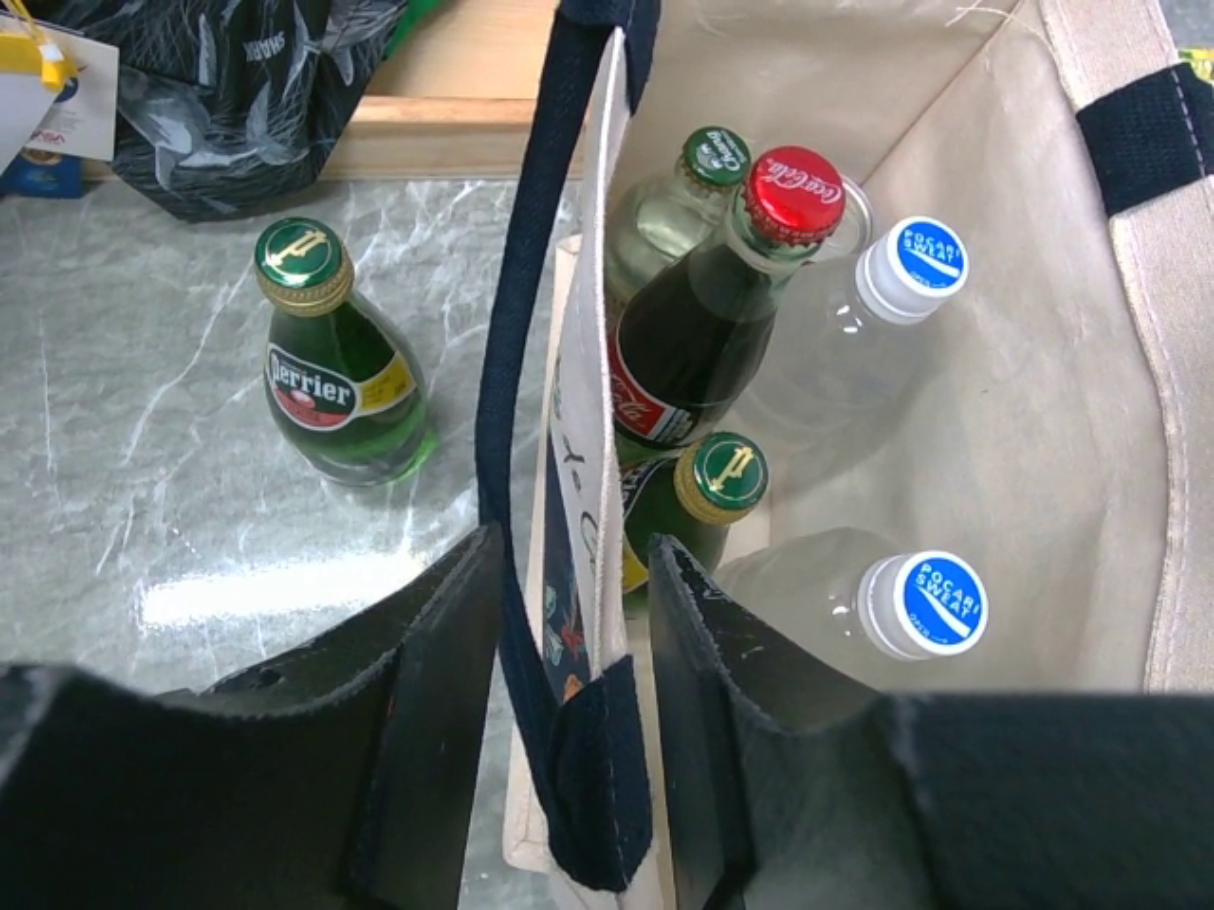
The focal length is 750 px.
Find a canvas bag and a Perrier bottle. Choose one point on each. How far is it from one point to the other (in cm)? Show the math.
Canvas bag: pixel (1063, 436), depth ≈ 24.5 cm
Perrier bottle: pixel (336, 368), depth ≈ 27.0 cm
Offset across the image ≈ 25.2 cm
Depth offset = 27.0 - 24.5 = 2.5 cm
Distance = √(offset across the image² + depth offset²) = √(25.2² + 2.5²) = 25.3 cm
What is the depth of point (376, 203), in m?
0.437
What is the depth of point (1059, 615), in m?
0.230
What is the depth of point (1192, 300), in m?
0.211
